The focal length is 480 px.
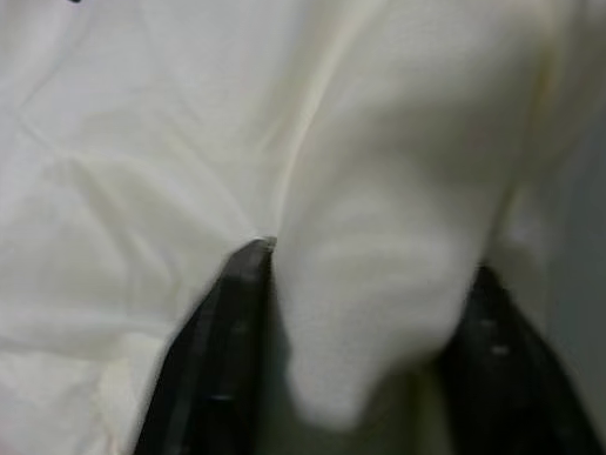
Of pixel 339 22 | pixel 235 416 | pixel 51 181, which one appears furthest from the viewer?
pixel 51 181

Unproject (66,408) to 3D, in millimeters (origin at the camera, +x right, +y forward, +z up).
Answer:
(-68, 144, -52)

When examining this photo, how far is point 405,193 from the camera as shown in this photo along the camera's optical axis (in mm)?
75

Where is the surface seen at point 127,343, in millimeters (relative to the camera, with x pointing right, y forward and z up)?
(-46, 129, -30)

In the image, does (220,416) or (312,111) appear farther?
(312,111)

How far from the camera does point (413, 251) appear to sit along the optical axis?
0.073m

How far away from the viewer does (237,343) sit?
0.072m

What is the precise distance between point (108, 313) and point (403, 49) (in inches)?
3.92

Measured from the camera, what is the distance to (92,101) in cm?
12.7

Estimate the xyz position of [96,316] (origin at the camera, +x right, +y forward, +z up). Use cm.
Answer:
(-5.5, 13.1, -2.4)

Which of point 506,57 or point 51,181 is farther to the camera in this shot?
point 51,181

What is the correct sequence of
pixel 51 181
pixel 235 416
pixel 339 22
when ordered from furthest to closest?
pixel 51 181, pixel 339 22, pixel 235 416

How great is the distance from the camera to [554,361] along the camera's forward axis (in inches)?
2.69

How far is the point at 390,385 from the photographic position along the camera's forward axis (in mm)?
75

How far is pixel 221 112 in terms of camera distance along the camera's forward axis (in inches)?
4.34

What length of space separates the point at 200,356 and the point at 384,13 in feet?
0.220

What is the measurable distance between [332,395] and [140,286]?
70 millimetres

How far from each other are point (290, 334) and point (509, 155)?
46mm

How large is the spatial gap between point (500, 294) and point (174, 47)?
89 millimetres

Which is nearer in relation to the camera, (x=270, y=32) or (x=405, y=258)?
(x=405, y=258)

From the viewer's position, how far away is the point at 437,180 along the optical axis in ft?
0.245

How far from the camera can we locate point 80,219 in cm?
13.2

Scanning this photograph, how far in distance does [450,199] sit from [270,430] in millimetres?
46
